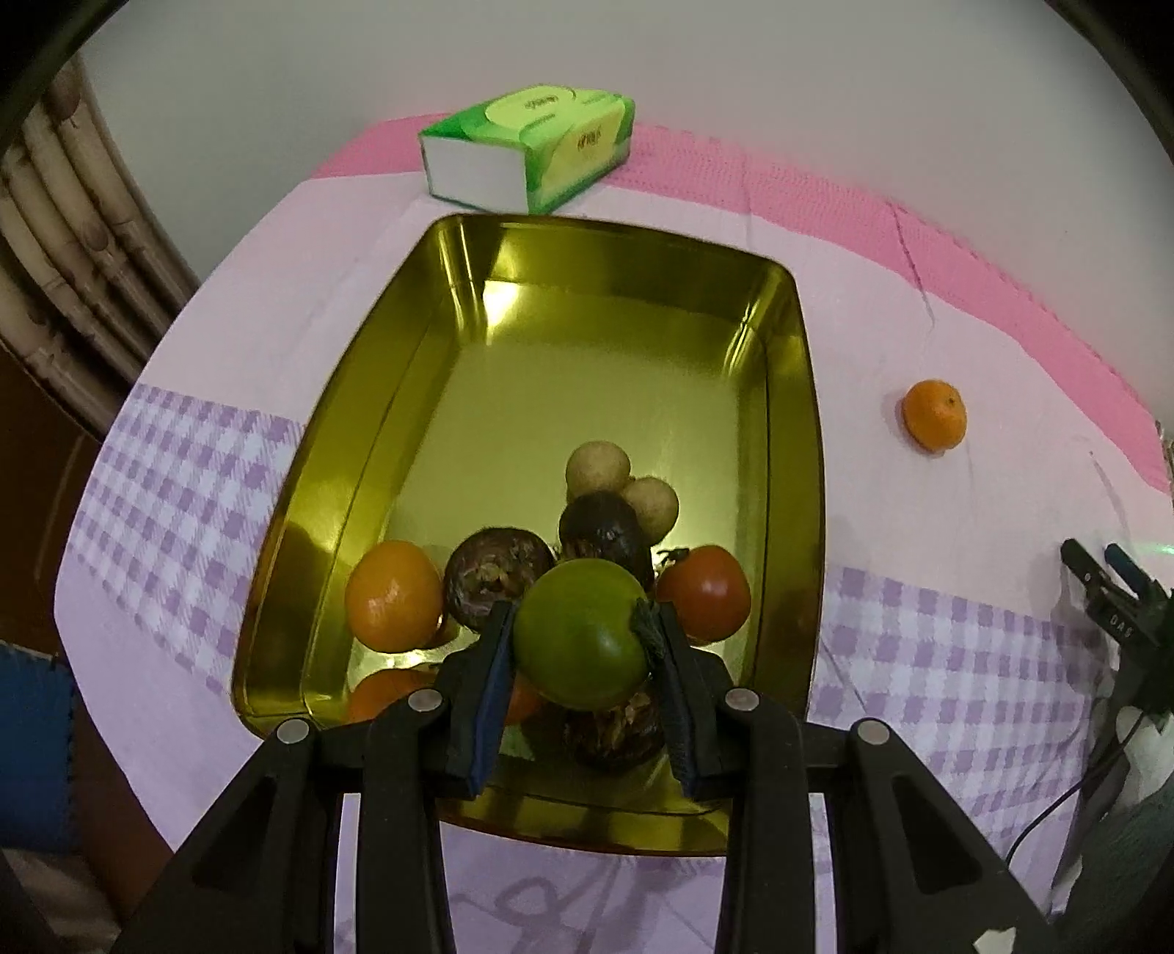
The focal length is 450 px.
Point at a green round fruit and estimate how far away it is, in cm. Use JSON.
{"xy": [577, 647], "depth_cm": 9.4}
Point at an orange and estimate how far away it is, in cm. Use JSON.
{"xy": [931, 409], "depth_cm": 18.3}
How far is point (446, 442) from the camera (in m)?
0.19
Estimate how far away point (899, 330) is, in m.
0.24
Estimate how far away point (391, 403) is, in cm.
19.1
